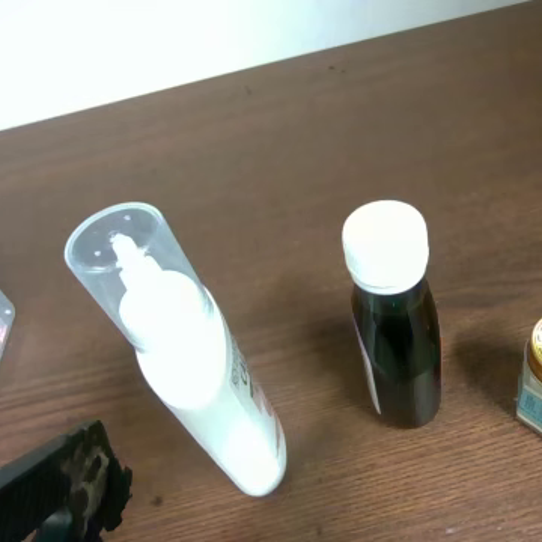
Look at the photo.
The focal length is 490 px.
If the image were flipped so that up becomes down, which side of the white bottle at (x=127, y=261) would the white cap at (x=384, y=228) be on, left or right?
Right
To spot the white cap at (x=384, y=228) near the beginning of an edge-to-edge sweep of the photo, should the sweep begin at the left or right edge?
Right
